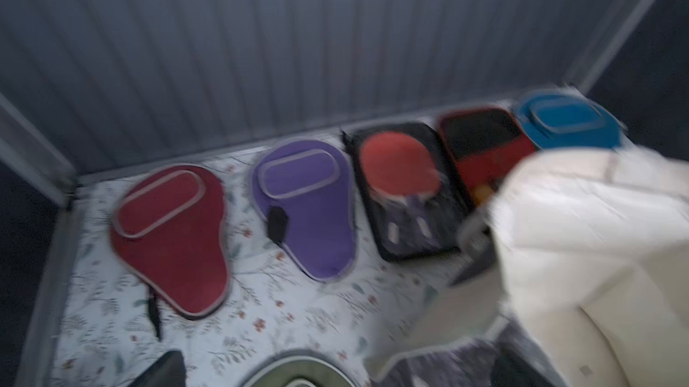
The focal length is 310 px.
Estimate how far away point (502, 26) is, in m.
0.623
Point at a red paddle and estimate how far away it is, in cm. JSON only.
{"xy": [399, 169], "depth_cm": 58.5}
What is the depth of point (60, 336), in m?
0.455
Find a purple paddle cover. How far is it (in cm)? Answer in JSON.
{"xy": [300, 177], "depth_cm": 58.2}
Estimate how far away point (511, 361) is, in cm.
8.6
